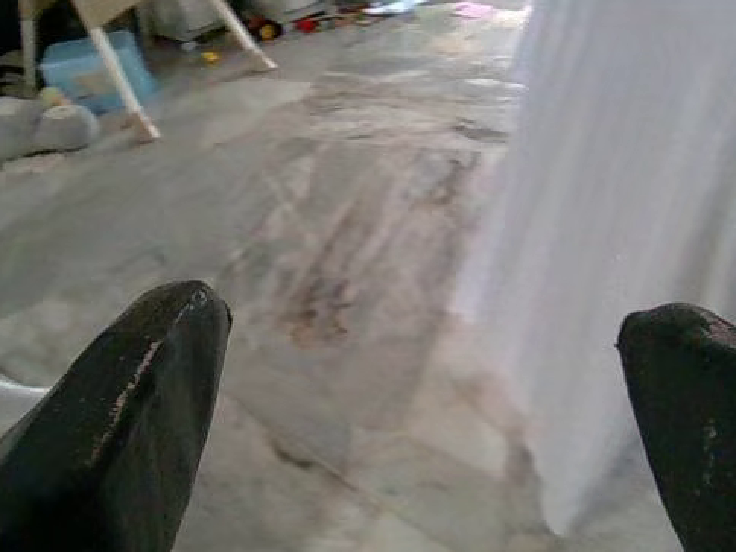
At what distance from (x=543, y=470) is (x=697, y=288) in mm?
427

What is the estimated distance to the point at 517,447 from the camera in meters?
0.924

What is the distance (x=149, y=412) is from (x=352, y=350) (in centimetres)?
103.9

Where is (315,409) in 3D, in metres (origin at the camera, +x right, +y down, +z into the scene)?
(-0.087, 0.221, 1.010)

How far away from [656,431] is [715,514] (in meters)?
0.017

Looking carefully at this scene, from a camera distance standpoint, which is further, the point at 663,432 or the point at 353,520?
the point at 353,520

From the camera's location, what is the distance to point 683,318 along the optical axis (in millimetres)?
91

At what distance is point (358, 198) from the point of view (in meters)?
1.444

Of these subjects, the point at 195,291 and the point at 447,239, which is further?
the point at 447,239

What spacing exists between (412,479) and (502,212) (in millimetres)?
410

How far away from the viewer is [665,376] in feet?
0.289

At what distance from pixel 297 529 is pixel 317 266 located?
22.00 inches

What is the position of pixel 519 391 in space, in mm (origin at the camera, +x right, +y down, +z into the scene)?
(238, 183, 974)

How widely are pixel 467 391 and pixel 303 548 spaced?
35.4 cm

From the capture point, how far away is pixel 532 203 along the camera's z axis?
784 mm

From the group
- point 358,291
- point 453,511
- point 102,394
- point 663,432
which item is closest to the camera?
point 102,394

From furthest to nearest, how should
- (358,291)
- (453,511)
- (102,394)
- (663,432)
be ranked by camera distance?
(358,291)
(453,511)
(663,432)
(102,394)

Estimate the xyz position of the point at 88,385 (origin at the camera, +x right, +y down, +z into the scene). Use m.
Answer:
(-0.030, 0.012, 0.066)

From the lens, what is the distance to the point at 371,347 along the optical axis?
1.098m

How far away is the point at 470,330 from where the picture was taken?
43.55 inches

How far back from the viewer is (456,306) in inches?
45.25

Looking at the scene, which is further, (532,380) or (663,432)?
(532,380)

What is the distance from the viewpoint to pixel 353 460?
36.81 inches
